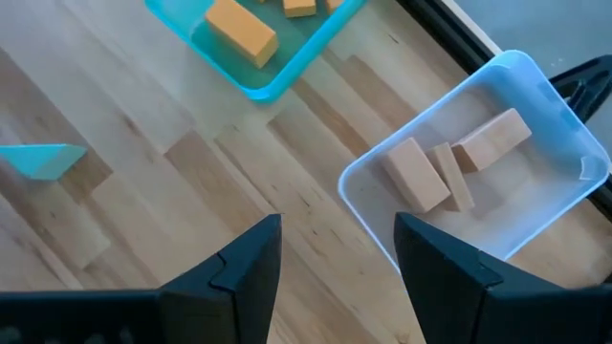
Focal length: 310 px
is the surface at [305, 183] closer than 20 centimetres to the camera no
Find the real distance, not the image one, between the surface at [551, 261] and the surface at [280, 325]. Round it. Write numbers in words. twenty-seven centimetres
Tell me the distance between the surface at [45, 27] and the surface at [478, 107]. Round it. Write numbers in words. forty-three centimetres
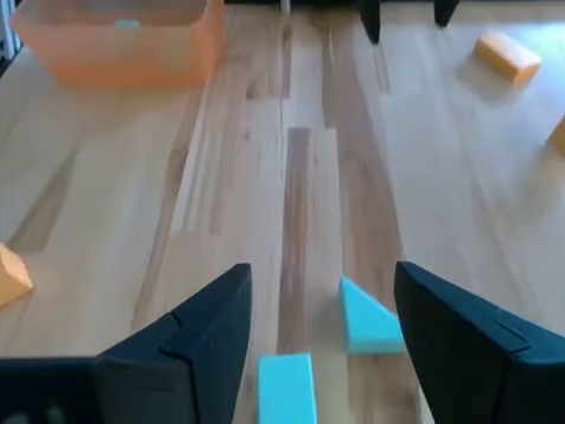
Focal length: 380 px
is the surface at [518, 37] closer than 55 centimetres to the camera yes
Find the real distance, not the image one, between the teal wedge at [369, 318] and the surface at [264, 227]. Round it. Write numbers in words. eleven centimetres
Tell me the distance between the surface at [305, 218] and the teal block at [286, 386]. Round it. Write numbers in words. thirteen centimetres
